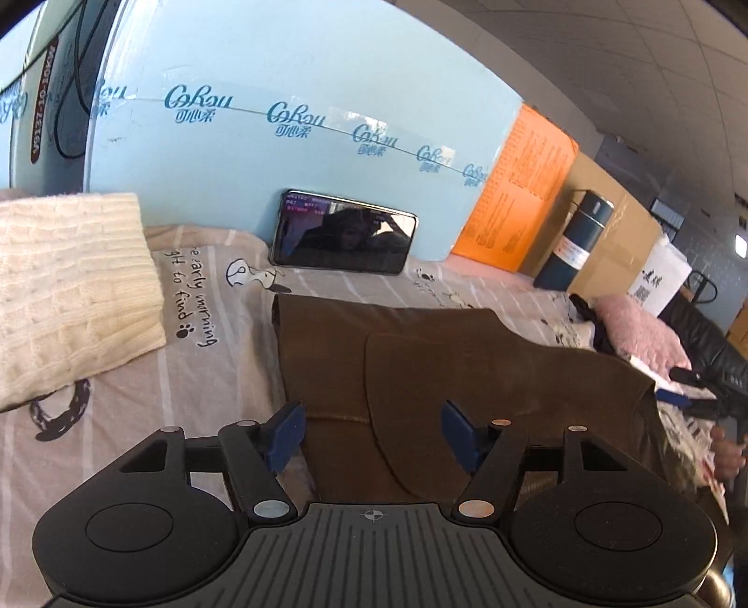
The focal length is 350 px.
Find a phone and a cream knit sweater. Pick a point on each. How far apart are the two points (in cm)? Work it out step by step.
Phone: at (320, 231), depth ≈ 33.3 cm
Cream knit sweater: at (82, 300), depth ≈ 12.9 cm
Difference across the image ≈ 12.2 cm
Depth difference = 33.3 - 12.9 = 20.4 cm
Distance = sqrt(difference across the image^2 + depth difference^2) = sqrt(12.2^2 + 20.4^2) = 23.8 cm
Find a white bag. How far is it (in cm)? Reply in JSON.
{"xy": [666, 269], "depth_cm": 74.5}
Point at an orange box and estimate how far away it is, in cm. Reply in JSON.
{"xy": [536, 159], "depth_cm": 50.1}
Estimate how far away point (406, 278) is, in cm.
41.3
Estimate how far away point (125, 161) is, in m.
0.197
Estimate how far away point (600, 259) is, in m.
0.682
